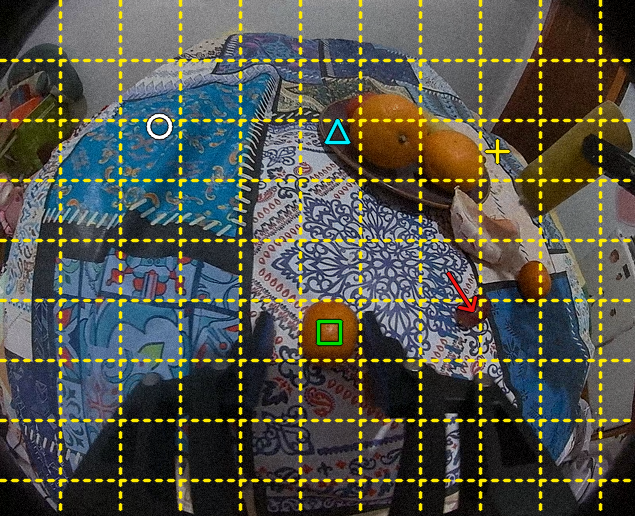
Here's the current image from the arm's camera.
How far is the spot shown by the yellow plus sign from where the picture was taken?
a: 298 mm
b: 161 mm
a: 298 mm
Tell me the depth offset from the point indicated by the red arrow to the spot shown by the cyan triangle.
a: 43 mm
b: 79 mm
b: 79 mm
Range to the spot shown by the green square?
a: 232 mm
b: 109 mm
b: 109 mm
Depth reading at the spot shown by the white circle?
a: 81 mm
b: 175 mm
b: 175 mm
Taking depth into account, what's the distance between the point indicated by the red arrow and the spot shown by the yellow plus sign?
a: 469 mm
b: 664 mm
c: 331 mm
c: 331 mm
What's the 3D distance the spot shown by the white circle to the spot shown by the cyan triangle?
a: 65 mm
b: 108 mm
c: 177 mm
c: 177 mm
